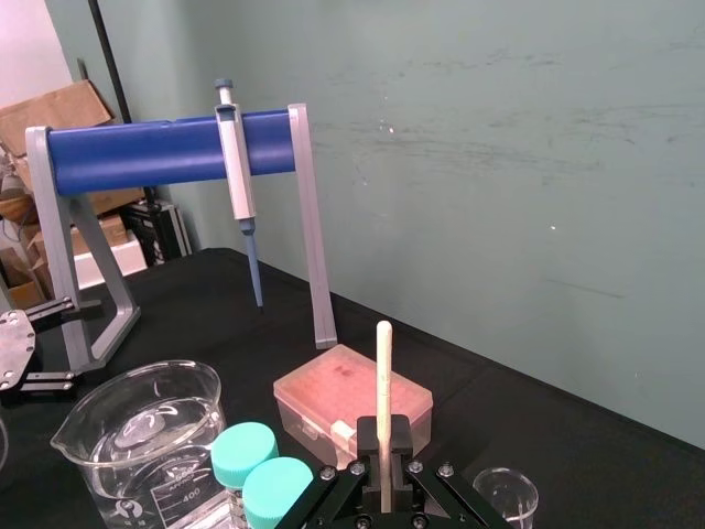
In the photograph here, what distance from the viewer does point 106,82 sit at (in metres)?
1.91

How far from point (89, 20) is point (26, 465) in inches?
80.01

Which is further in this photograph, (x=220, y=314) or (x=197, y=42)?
(x=197, y=42)

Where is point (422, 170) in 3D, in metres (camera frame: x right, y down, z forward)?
(0.121, -0.187, 0.799)

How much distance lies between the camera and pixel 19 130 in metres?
1.49

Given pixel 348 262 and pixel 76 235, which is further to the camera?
pixel 76 235

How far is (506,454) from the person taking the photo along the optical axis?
0.36 m

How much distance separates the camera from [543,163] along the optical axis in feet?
2.08

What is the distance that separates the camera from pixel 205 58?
1.22 metres

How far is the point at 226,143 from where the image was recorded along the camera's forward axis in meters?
0.45

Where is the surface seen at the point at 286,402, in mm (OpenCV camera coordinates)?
(-60, 112, 370)

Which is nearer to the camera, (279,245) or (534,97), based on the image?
(534,97)

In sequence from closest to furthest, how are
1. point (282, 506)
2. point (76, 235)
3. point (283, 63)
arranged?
point (282, 506) → point (283, 63) → point (76, 235)

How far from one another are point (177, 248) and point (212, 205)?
28.9cm

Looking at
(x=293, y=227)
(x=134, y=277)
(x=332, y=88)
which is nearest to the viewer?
(x=134, y=277)

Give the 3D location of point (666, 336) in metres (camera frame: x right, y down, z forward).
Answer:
(0.427, 0.090, 0.591)

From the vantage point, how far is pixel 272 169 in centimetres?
48.8

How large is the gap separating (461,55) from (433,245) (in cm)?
33.4

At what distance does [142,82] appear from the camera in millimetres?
1599

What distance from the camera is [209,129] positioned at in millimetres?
471

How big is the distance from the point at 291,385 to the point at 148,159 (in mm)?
293

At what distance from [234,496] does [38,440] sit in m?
0.32

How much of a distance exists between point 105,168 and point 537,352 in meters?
0.70
